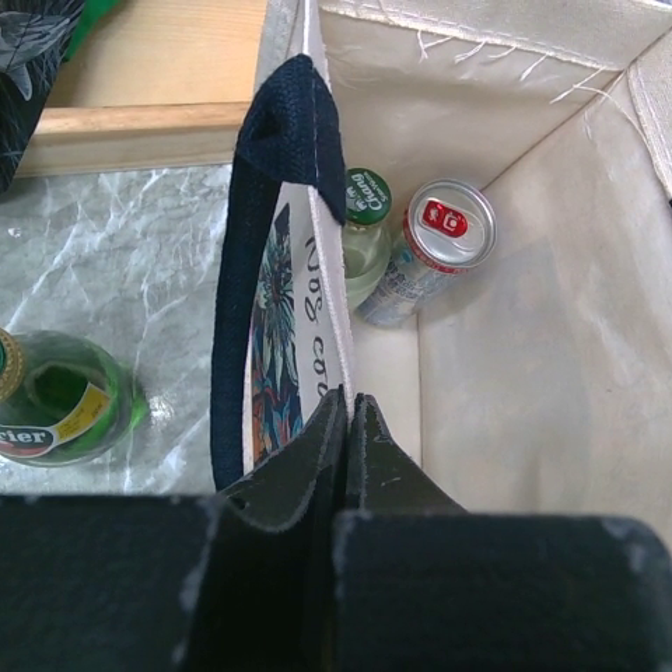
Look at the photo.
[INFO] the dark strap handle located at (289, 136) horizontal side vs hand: left
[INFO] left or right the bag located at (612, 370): right
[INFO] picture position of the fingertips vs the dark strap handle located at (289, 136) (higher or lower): lower
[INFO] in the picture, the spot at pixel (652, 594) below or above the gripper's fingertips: below
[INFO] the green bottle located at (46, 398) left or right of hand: left
